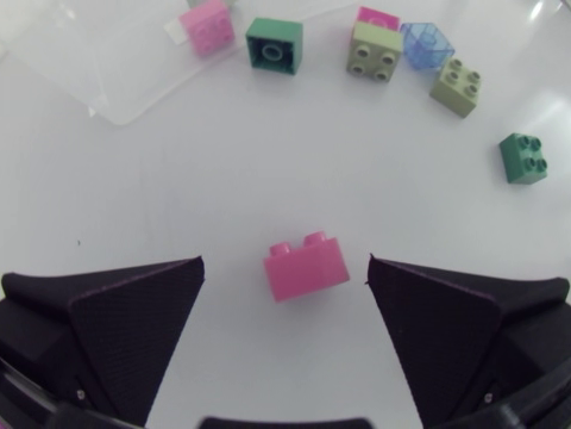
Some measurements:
<question>What depth does the camera see the pink brick seen at (305, 267) at? Tell me briefly.</question>
<answer>0.105m from the camera.</answer>
<question>Next: overall length of the pink brick seen at (305, 267). Tell me briefly.</question>
<answer>0.032m, roughly.</answer>
